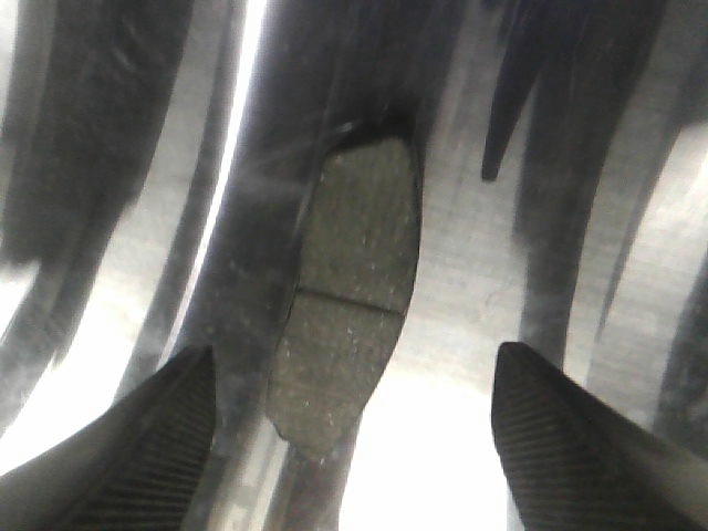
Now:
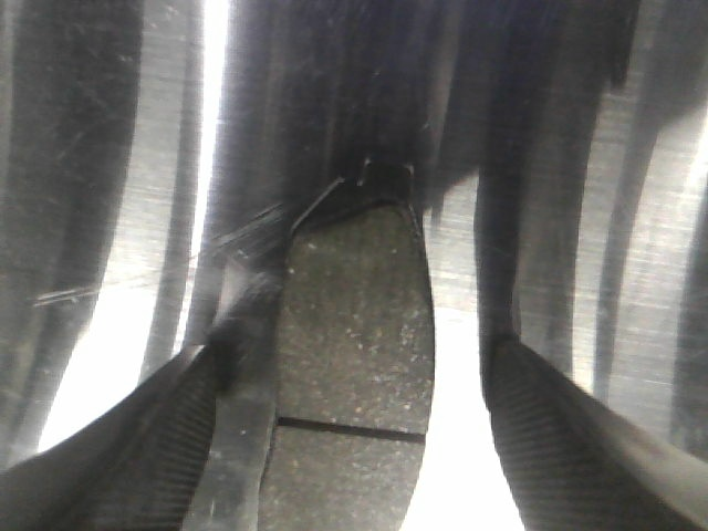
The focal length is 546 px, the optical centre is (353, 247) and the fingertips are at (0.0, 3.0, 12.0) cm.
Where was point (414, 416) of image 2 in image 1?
[395, 298]
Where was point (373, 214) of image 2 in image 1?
[385, 142]
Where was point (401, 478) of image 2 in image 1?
[381, 345]
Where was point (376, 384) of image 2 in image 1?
[372, 270]
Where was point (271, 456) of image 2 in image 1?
[289, 318]
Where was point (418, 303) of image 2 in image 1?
[409, 212]
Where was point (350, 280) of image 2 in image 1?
[362, 189]
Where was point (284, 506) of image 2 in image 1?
[293, 357]
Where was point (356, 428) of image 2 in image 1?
[353, 302]
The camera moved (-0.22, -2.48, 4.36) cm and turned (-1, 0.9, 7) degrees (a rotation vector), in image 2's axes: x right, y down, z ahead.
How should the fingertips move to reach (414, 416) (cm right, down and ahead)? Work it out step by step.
In image 1: (395, 298)
Lens distortion: small
Without the rotation = (395, 298) rotated by (1, -0.9, -7) degrees = (392, 283)
Disparity in y = 283 - 416 = -133 px
Pixels from centre = 283 - 247 = 36 px
Depth = (focal length · move down - pixels from centre · move ahead) / disparity = (546 · (-2.48) - 36 · 4.36) / (-133) = (-1354.08 - 156.96) / (-133) = -1511.04 / (-133) = 11.4 cm
Right of the camera = (x - centre x) · depth / focal length = (414 - 353) · 11.4 / 546 = 1.3 cm
Down from the camera = (y - centre y) · depth / focal length = (416 - 247) · 11.4 / 546 = 3.5 cm
Offset = (right, down, depth) - fingertips = (1.3, 3.5, 11.4) - (0.0, 3.0, 12.0) = (1.3, 0.5, -0.6) cm
Between the fingers? yes
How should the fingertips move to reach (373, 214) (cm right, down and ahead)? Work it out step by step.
In image 1: (385, 142)
Lens distortion: small
Without the rotation = (385, 142) rotated by (1, -0.9, -7) degrees = (363, 130)
Disparity in y = 130 - 214 = -84 px
Pixels from centre = 130 - 247 = -117 px
Depth = (focal length · move down - pixels from centre · move ahead) / disparity = (546 · (-2.48) - (-117) · 4.36) / (-84) = (-1354.08 - (-510.12)) / (-84) = -843.96 / (-84) = 10.0 cm
Right of the camera = (x - centre x) · depth / focal length = (373 - 353) · 10.0 / 546 = 0.4 cm
Down from the camera = (y - centre y) · depth / focal length = (214 - 247) · 10.0 / 546 = -0.6 cm
Offset = (right, down, depth) - fingertips = (0.4, -0.6, 10.0) - (0.0, 3.0, 12.0) = (0.4, -3.6, -2.0) cm
Between the fingers? no
